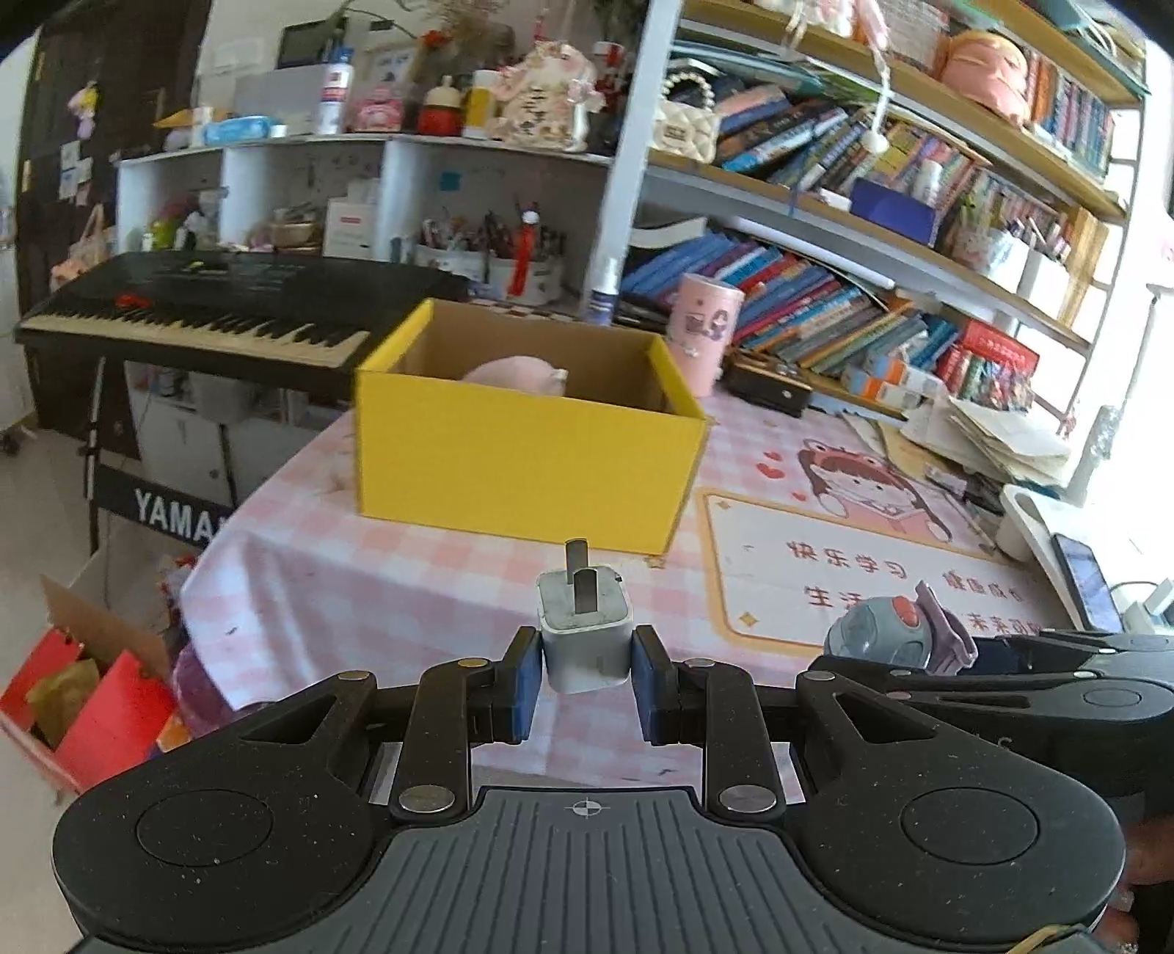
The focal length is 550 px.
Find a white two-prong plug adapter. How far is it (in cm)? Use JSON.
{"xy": [585, 635], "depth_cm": 12.9}
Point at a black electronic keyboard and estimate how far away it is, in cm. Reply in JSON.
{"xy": [199, 309], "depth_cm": 65.9}
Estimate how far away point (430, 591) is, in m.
0.341
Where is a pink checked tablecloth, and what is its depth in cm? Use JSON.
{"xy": [353, 558], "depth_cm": 34.6}
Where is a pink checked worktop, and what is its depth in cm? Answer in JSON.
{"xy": [412, 580], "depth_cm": 34.2}
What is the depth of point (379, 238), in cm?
83.1
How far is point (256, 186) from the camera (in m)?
0.854
